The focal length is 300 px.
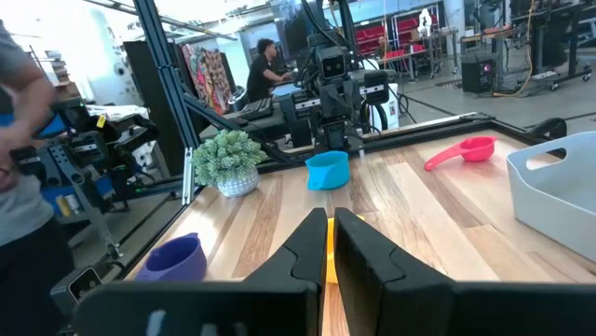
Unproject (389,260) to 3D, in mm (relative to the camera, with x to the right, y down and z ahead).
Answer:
(20, 20, 67)

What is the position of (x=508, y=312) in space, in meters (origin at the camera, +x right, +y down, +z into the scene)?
(0.024, 0.016, 0.034)

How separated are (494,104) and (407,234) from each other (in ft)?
14.030

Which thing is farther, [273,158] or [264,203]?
[273,158]

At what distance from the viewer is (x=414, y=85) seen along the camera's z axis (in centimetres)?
476.7

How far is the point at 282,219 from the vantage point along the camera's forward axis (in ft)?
1.740

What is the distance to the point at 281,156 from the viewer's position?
0.789m

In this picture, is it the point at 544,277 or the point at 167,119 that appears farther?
the point at 167,119

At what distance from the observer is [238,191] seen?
662 millimetres

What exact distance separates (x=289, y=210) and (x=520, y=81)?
4942mm

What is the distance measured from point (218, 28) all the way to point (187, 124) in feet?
13.443

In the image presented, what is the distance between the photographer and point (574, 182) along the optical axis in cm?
39.8

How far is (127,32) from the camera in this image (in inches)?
199.92

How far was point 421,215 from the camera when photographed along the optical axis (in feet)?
1.462

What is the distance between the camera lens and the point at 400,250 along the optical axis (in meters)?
0.073

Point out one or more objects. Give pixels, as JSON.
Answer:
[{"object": "person", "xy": [27, 140]}]

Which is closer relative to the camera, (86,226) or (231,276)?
(231,276)

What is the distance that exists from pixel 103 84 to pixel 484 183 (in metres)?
5.760
